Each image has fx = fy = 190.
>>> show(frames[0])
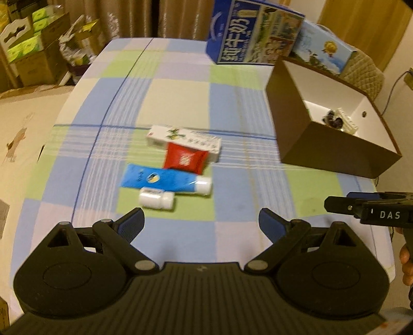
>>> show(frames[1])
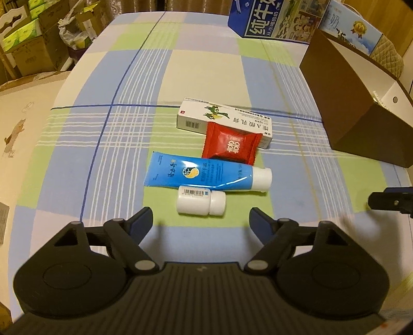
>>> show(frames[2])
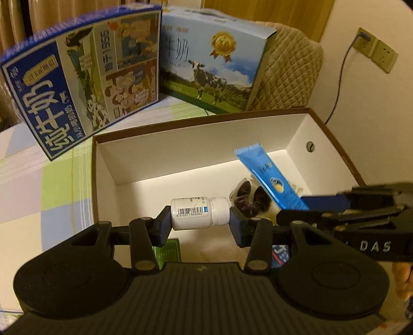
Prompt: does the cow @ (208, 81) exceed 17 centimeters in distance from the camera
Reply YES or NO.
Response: YES.

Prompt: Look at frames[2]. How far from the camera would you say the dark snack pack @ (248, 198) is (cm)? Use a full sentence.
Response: The dark snack pack @ (248, 198) is at a depth of 27.3 centimeters.

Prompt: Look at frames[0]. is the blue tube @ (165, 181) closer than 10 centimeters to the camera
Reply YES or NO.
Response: NO.

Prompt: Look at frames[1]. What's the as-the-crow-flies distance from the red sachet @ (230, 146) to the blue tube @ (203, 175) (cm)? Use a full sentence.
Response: The distance of the red sachet @ (230, 146) from the blue tube @ (203, 175) is about 4.6 centimeters.

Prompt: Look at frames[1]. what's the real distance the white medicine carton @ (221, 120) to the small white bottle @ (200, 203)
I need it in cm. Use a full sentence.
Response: The real-world distance between the white medicine carton @ (221, 120) and the small white bottle @ (200, 203) is approximately 11.0 centimeters.

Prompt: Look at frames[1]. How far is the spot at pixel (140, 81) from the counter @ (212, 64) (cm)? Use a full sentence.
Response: The counter @ (212, 64) lies at a distance from the spot at pixel (140, 81) of about 13.9 centimeters.

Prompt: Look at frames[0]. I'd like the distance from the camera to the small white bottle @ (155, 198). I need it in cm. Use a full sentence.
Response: The small white bottle @ (155, 198) is at a depth of 25.6 centimeters.

